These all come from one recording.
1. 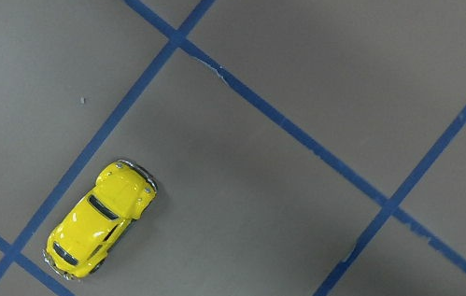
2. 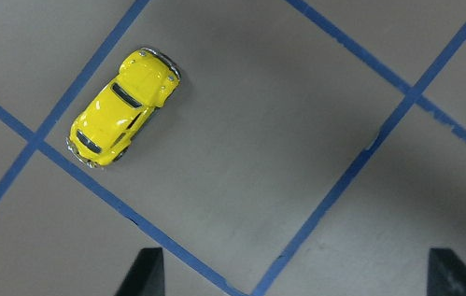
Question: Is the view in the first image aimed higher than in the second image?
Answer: Yes

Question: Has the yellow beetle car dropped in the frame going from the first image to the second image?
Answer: No

